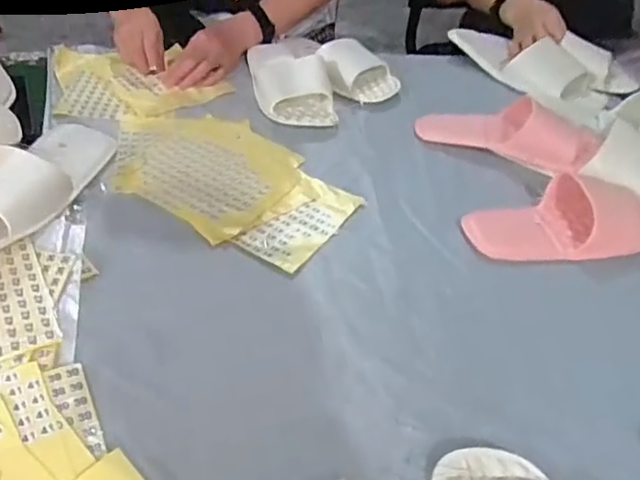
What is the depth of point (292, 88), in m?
0.872
